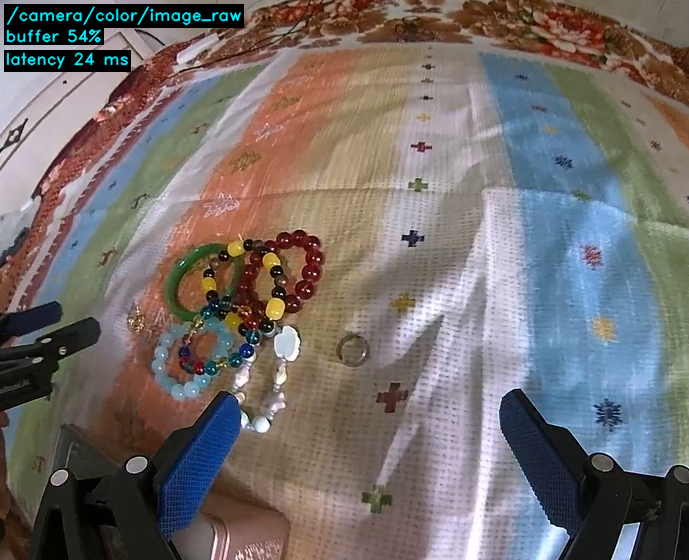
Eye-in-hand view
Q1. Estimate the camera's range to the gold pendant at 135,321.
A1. It's roughly 24.8 cm from the lens.

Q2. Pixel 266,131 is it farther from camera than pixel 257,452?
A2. yes

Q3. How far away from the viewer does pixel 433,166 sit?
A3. The camera is 27.2 cm from pixel 433,166.

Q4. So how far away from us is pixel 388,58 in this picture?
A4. Around 44.7 cm.

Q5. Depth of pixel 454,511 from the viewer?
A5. 12.7 cm.

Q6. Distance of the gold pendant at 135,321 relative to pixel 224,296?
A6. That's roughly 10.5 cm.

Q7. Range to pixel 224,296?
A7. Roughly 22.4 cm from the viewpoint.

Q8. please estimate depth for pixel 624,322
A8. The depth is 16.3 cm.

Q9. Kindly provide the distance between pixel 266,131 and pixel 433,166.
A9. It comes to 22.1 cm.

